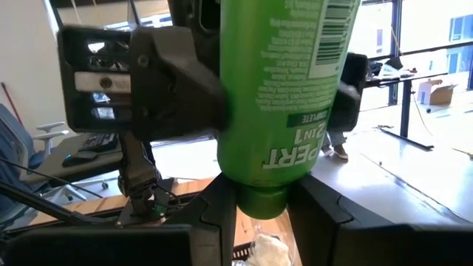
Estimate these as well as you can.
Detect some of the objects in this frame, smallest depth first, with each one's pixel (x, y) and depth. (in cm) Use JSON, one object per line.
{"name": "clear plastic bag", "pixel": [271, 246], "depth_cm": 37.4}
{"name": "black plastic basket", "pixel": [242, 252], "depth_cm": 42.4}
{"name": "black standing desk", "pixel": [109, 162], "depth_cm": 91.5}
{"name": "black computer mouse", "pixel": [80, 157], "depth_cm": 92.5}
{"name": "blue office chair", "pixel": [15, 134], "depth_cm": 196.8}
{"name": "black standing desk", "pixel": [403, 132], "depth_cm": 285.9}
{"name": "cardboard box", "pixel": [430, 92], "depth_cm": 376.0}

